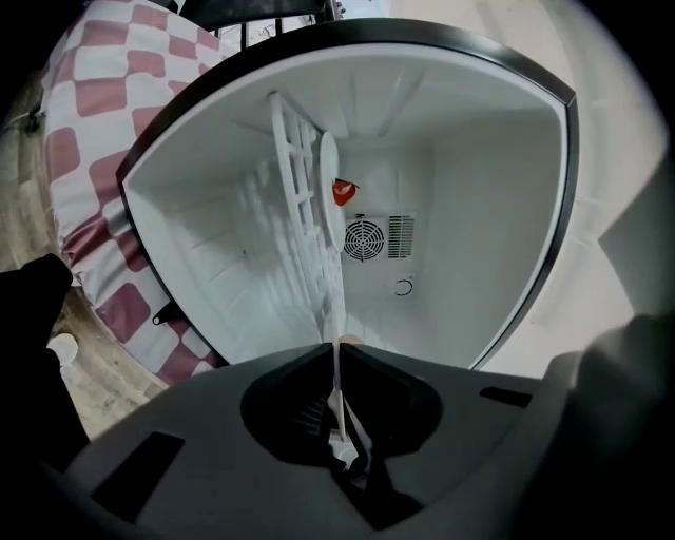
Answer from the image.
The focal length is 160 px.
The surface at (425, 351) or the surface at (312, 334), which one's closer?
The surface at (425, 351) is closer.

Based on this photo, what's the distance between the surface at (312, 334) and the surface at (425, 351), in cm?
Around 23.1 centimeters.

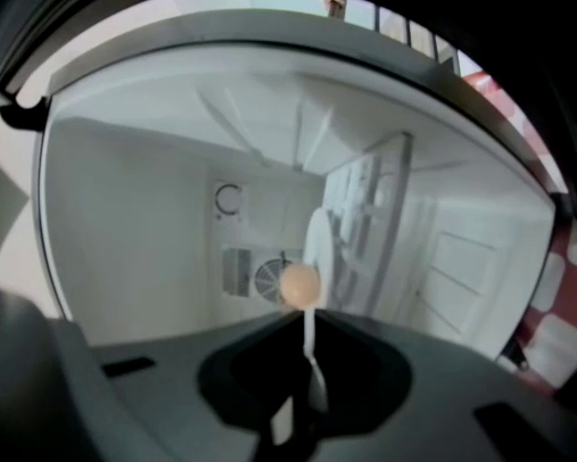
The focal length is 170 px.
The surface at (198, 318) or the surface at (413, 143), which one's closer?
The surface at (413, 143) is closer.

Based on this photo, what's the distance between the surface at (230, 225) and the surface at (403, 173), in cm?
Around 24.0 centimeters.

